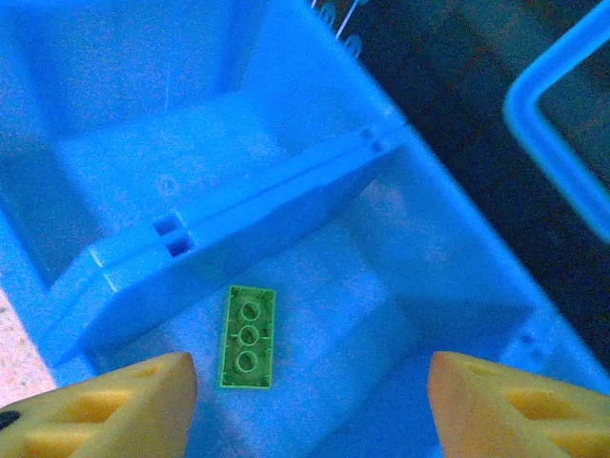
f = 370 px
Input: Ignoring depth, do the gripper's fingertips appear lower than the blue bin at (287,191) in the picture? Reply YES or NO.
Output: YES.
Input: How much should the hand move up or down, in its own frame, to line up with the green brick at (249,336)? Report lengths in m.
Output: Down: 0.098 m.
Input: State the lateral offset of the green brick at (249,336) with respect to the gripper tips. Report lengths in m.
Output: Left: 0.040 m.
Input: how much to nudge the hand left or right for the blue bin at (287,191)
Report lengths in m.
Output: Left: 0.012 m.
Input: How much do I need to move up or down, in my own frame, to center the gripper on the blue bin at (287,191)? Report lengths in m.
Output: Up: 0.007 m.
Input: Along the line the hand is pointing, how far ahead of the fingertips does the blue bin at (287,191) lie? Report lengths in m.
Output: 0.112 m.
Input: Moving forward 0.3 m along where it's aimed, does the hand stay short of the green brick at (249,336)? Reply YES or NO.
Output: NO.
